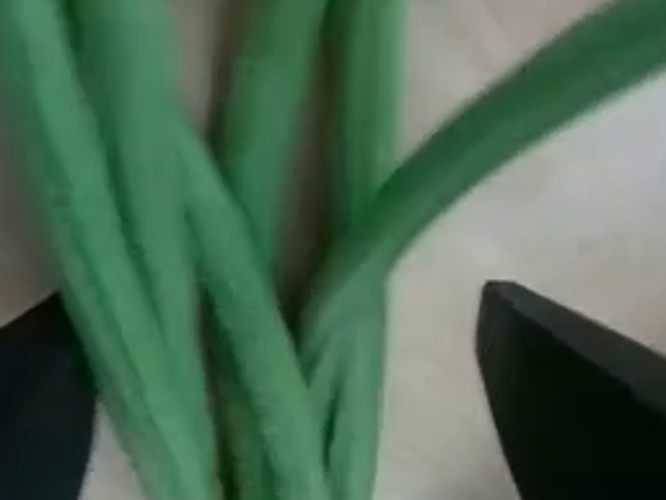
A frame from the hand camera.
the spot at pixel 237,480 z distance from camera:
12 centimeters
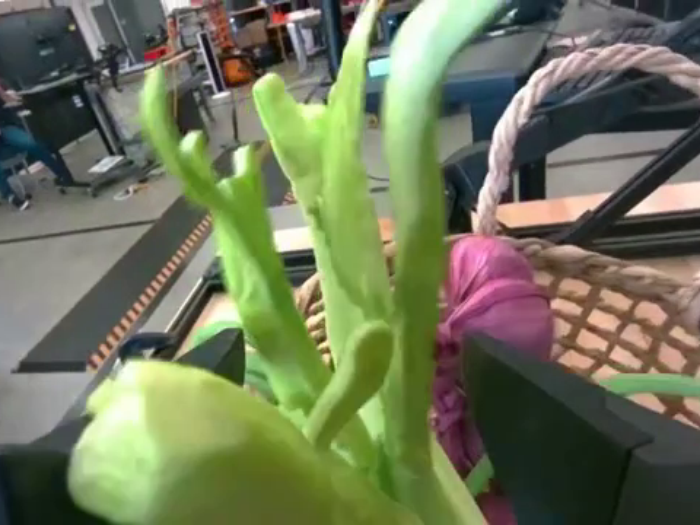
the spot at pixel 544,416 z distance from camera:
8 centimeters
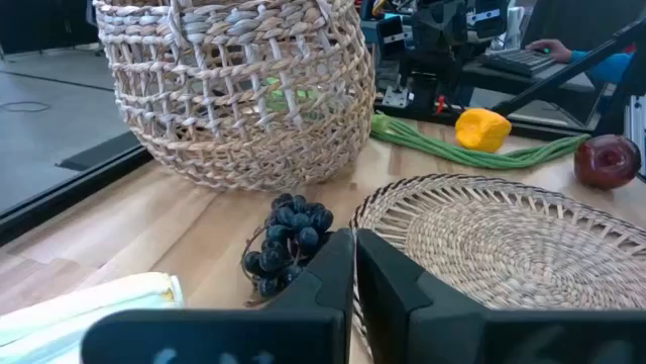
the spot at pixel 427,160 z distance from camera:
46 centimeters
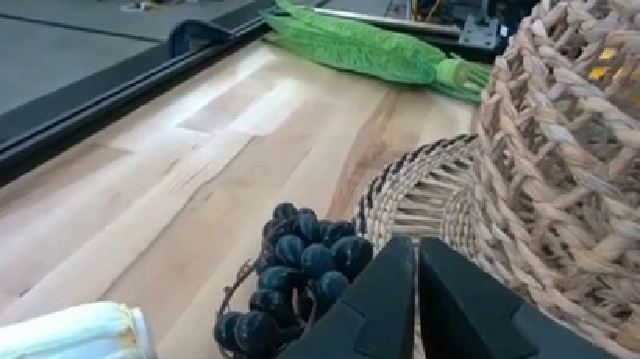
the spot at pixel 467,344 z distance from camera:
7 centimeters
